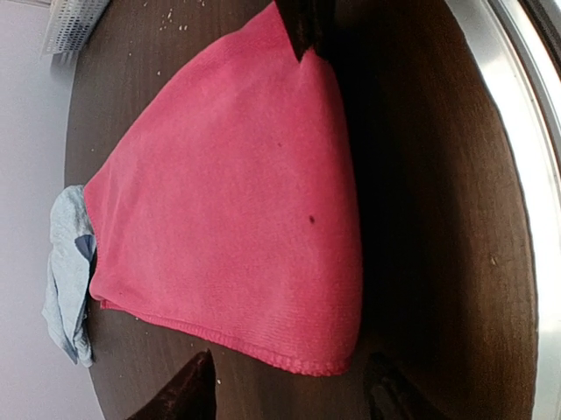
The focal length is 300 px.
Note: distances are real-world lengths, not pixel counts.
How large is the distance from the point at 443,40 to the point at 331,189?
68mm

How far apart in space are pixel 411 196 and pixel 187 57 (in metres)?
0.18

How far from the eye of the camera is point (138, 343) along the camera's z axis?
0.24 metres

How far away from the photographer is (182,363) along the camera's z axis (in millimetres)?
190

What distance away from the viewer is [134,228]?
0.647 feet

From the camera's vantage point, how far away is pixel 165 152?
164 mm

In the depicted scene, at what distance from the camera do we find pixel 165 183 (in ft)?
0.54

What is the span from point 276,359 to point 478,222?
0.269 feet

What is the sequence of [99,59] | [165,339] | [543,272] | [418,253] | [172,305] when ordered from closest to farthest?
[543,272], [418,253], [172,305], [165,339], [99,59]

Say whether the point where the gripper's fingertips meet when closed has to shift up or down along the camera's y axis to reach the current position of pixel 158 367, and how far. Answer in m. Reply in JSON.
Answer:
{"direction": "down", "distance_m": 0.078}

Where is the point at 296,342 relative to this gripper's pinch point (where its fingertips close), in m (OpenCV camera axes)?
(0.002, -0.012, -0.002)

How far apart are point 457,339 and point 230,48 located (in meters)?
0.16

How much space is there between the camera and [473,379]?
0.08 m

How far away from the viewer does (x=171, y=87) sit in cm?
15.6

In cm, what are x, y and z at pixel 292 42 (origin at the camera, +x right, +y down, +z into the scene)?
(0.1, -6.5, 9.4)

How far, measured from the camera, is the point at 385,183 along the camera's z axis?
9.9 cm

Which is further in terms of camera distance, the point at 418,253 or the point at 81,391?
the point at 81,391

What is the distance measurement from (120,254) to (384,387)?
8.72 inches

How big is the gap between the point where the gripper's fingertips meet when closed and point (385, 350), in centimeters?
3.5

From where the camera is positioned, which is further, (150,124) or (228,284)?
(150,124)

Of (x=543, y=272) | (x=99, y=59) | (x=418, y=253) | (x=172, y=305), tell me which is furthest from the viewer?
(x=99, y=59)

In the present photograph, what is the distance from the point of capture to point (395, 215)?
0.10 meters

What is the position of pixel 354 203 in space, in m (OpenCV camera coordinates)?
(0.021, -0.005, 0.091)

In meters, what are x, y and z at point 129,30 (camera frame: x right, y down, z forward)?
(-0.200, -0.238, 0.281)

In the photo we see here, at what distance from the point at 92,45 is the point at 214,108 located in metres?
0.56

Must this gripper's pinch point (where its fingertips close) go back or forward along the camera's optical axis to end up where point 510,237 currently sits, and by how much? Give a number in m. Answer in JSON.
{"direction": "back", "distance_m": 0.021}
